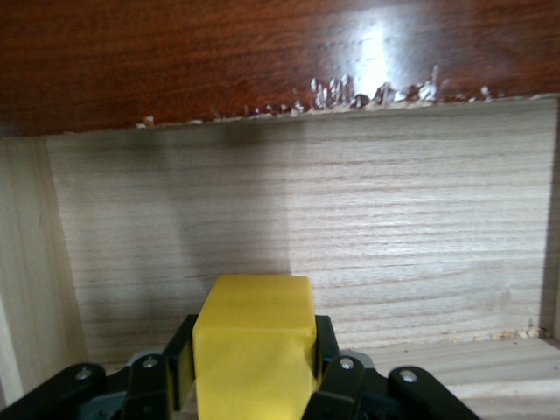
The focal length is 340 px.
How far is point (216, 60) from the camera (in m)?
0.10
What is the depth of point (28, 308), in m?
0.17
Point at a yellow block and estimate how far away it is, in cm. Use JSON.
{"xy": [254, 346], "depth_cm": 13.1}
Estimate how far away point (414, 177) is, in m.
0.20
